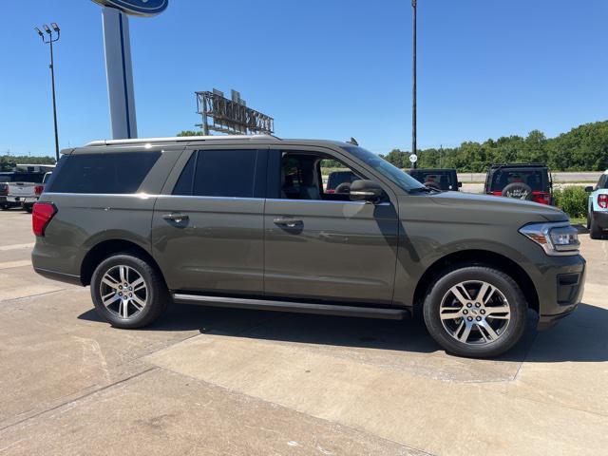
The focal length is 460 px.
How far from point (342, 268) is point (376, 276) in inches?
12.1

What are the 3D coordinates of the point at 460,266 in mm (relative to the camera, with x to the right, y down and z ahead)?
(1335, 329, 3947)

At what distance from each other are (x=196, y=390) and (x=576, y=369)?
300cm

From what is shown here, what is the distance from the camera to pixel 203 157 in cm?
462

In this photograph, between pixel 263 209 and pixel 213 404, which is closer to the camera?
pixel 213 404

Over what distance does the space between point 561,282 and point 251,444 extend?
2745 millimetres

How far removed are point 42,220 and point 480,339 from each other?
4.58 meters

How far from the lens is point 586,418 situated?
2.96 meters

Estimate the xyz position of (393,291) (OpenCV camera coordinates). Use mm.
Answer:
(779, 548, 4012)

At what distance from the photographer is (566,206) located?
49.1 feet

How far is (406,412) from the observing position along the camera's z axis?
3.04 meters

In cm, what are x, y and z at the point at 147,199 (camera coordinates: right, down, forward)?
(-156, -28, 461)

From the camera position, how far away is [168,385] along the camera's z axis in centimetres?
347

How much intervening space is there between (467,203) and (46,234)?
4.33m

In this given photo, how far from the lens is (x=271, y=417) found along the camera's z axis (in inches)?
118

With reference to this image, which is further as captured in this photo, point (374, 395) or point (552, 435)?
point (374, 395)

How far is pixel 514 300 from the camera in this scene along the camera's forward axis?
3.77m

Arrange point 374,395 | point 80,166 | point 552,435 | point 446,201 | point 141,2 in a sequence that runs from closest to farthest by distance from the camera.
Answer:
point 552,435
point 374,395
point 446,201
point 80,166
point 141,2

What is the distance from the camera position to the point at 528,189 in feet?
34.8

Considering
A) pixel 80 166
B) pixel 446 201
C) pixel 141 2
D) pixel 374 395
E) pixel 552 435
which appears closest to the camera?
pixel 552 435

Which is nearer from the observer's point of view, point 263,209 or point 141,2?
point 263,209

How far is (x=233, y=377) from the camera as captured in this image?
359cm

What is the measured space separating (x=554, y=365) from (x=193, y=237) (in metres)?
3.35
